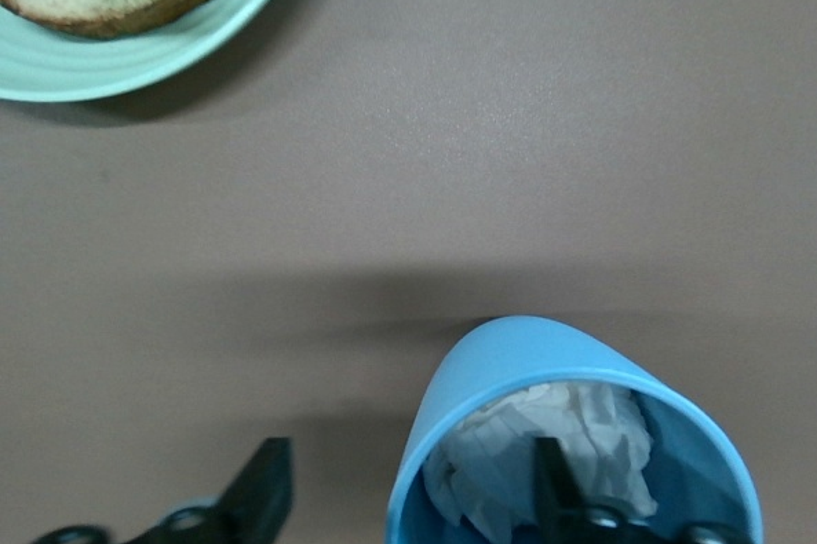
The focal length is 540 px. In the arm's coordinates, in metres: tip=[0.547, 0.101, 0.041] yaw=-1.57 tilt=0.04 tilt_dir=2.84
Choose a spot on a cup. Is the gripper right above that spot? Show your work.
Cup: pixel (696, 474)
Where the gripper would land: (411, 458)
Error right in the image ≈ 0.074 m
Error up in the image ≈ 0.009 m (as if seen from straight overhead; perspective puts the point's pixel below the landing spot)
Image right, in the arm's axes = (cos(yaw), sin(yaw)) = (cos(-1.57), sin(-1.57)) = (0.001, -1.000)
Image up, in the arm's axes = (-sin(yaw), cos(yaw)) = (1.000, 0.001)
Move = error right * image right + error up * image up = 0.074 * (0.001, -1.000) + 0.009 * (1.000, 0.001) = (0.009, -0.074) m
Target = tip + move = (0.547, 0.101) + (0.009, -0.074) = (0.556, 0.027) m
Length of the move = sqrt(0.009^2 + (-0.074)^2) = 0.075 m
Lined up (within 0.02 m)? 0.075 >= 0.02, so no
